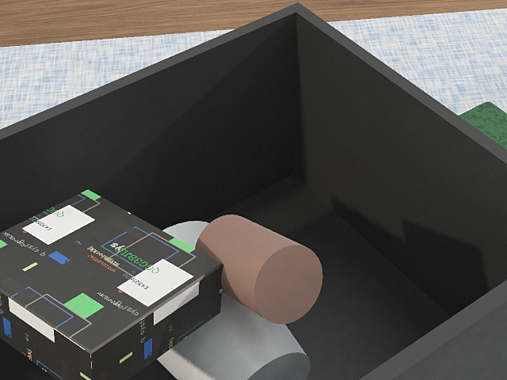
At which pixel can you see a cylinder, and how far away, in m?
(263, 268), 0.330 m

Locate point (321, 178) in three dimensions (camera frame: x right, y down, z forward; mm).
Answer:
(40, -7, 495)

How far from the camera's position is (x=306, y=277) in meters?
0.343

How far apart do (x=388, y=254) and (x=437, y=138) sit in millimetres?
101

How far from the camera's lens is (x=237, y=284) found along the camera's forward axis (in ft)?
1.119

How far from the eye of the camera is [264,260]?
0.330 m

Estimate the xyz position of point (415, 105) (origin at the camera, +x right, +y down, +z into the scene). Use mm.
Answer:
(75, -39, 390)

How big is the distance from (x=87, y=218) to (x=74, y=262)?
0.032 m

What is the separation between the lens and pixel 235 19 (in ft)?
5.805

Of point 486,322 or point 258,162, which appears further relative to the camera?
point 258,162

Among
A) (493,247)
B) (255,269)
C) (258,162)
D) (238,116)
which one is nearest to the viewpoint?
(255,269)

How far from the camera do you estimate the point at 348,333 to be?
437 mm

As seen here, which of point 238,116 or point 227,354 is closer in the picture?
point 227,354

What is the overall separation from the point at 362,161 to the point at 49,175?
0.162 meters

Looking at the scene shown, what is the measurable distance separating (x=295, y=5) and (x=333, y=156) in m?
0.086

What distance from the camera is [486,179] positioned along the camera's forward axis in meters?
0.371

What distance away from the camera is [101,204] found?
379 millimetres

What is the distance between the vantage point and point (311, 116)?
47.3 cm
